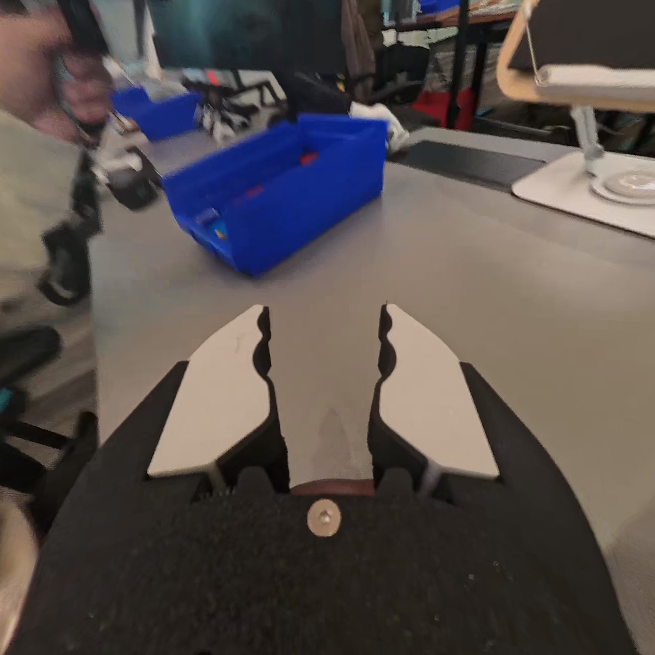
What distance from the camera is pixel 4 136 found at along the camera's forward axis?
0.248 meters

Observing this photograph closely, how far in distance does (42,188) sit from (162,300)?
161 millimetres

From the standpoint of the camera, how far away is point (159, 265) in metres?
0.457

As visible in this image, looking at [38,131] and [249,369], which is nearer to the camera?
[249,369]

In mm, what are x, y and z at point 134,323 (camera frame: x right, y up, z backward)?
(-257, 6, -366)

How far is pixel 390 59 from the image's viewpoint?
2286 millimetres

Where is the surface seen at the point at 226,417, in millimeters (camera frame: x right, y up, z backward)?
(-26, -23, -72)

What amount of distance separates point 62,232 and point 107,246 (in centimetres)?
45.2

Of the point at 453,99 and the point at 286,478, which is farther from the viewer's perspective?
the point at 453,99

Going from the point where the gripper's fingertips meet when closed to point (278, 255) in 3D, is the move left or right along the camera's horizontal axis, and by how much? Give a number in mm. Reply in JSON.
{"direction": "left", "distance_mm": 67}

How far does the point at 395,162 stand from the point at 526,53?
0.264 m

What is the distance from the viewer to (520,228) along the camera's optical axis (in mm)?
340

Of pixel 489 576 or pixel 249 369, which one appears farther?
pixel 249 369

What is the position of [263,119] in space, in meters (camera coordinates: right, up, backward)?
(-0.250, 0.814, -1.078)

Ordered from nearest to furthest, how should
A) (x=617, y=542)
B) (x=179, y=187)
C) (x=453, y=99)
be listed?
(x=617, y=542)
(x=179, y=187)
(x=453, y=99)

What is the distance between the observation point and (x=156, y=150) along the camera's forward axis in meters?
1.076

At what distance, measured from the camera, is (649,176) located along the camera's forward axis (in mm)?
340

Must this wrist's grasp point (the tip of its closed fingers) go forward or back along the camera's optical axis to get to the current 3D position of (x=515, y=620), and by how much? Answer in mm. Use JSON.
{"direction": "back", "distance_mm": 105}

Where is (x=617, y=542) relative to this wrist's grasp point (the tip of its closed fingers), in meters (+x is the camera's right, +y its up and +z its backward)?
(0.161, -0.129, -0.009)

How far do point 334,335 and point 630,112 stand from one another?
2922mm

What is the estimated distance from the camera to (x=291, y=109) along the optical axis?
3.234 ft

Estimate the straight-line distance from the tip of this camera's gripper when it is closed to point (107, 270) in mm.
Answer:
520

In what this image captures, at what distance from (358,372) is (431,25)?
2.935 metres

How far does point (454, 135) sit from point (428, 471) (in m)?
0.711

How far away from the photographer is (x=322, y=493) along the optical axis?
192 mm

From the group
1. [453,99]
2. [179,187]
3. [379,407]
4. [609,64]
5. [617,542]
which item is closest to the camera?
[379,407]

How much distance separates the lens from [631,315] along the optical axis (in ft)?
0.779
